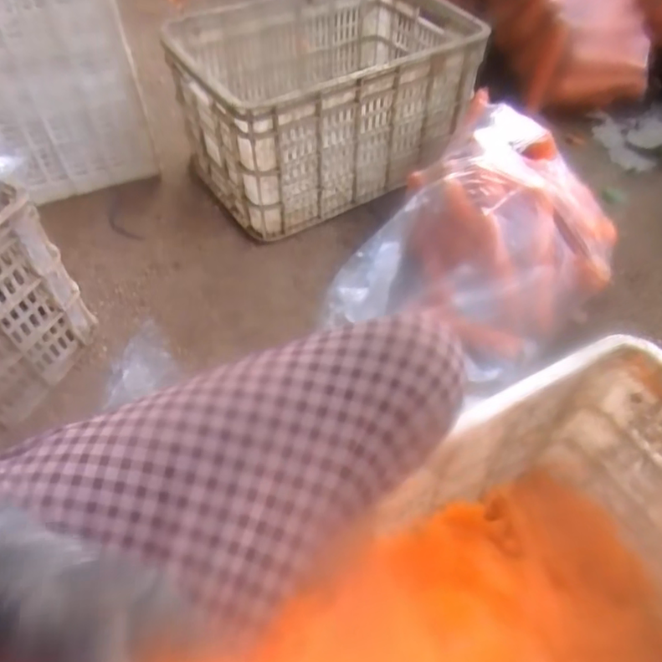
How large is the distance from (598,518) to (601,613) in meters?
0.121

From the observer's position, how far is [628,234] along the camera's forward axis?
107.8 cm

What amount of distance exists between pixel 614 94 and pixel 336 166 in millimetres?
763

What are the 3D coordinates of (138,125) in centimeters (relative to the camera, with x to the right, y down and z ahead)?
(-39.0, -41.5, 112.3)

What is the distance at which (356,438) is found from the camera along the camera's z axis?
0.332 meters

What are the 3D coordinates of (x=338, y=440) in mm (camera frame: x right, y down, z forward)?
(5, 67, 330)

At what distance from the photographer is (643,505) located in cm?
60.8

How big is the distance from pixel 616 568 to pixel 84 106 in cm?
117.6

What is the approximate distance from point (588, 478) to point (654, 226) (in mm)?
657

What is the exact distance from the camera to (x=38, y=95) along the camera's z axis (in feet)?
3.435

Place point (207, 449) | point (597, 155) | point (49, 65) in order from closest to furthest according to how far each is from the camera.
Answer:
point (207, 449) → point (49, 65) → point (597, 155)

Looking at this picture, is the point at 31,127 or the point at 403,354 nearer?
the point at 403,354

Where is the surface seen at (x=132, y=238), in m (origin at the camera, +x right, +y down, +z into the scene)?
(-0.385, -0.180, 1.074)

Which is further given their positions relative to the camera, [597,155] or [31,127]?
[597,155]

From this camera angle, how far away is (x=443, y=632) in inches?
20.67

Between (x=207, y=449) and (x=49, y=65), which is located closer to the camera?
(x=207, y=449)

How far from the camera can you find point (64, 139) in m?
1.083

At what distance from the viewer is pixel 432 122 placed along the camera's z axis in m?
1.106

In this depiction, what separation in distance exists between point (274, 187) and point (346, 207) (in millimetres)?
207

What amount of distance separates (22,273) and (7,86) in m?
0.484

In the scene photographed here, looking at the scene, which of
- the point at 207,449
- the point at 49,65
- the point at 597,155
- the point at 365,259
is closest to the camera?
the point at 207,449

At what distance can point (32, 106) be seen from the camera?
1043 millimetres

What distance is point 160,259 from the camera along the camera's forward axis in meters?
1.053
